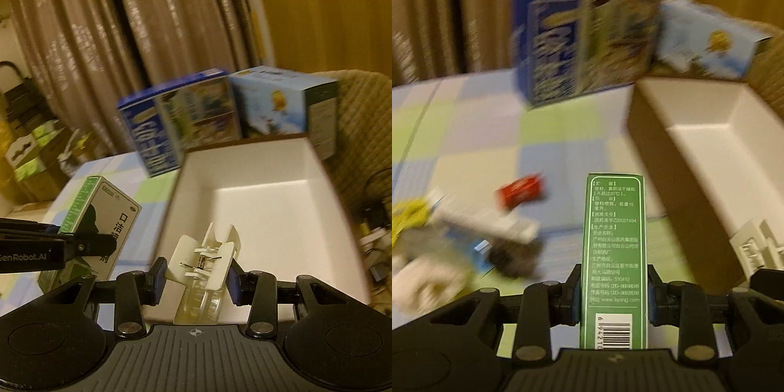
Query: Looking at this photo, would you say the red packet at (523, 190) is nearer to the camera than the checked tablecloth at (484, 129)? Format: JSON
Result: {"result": true}
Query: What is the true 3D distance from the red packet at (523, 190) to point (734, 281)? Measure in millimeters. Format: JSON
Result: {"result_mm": 276}
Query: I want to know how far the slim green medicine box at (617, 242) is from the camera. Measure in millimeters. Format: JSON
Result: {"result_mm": 131}
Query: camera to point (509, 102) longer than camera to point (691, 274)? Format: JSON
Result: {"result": true}
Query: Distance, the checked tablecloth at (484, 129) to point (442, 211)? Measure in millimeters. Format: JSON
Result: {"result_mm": 224}
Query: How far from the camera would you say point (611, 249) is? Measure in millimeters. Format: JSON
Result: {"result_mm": 130}
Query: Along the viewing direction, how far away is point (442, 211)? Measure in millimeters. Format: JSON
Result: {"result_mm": 309}
